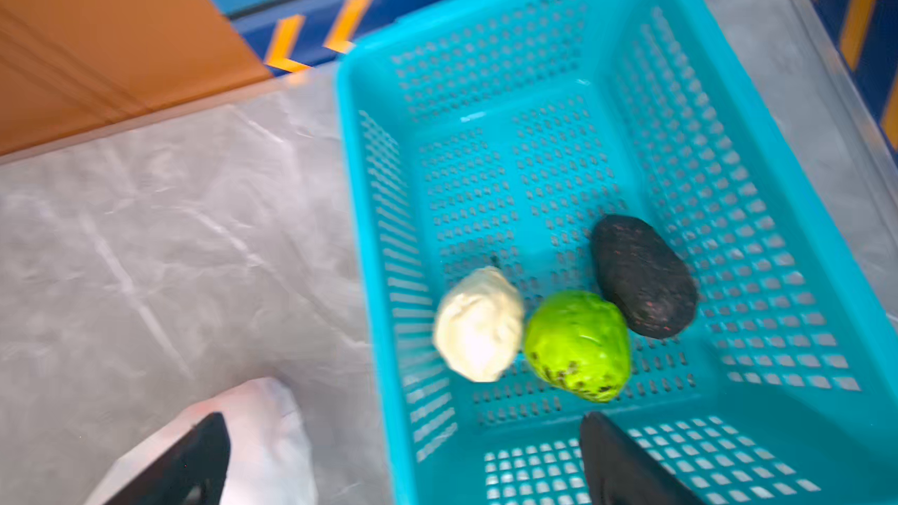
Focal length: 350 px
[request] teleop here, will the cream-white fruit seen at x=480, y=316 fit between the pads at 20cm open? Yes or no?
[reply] Yes.
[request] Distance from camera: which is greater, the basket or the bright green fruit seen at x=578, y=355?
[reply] The basket.
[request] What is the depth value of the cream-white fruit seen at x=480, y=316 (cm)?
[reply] 25.8cm.
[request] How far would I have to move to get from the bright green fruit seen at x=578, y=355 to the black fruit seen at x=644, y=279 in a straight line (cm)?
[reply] 7.2cm.
